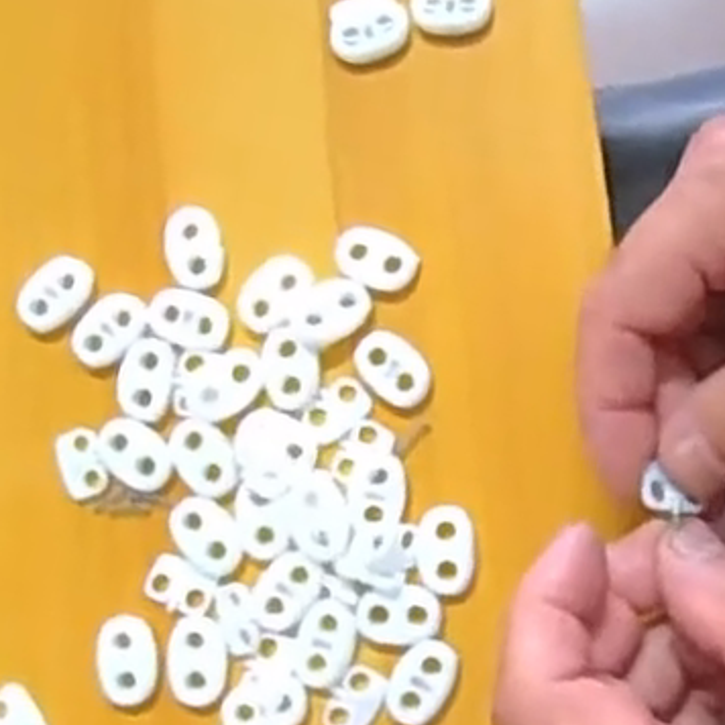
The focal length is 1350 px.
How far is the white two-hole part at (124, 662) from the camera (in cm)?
35.8
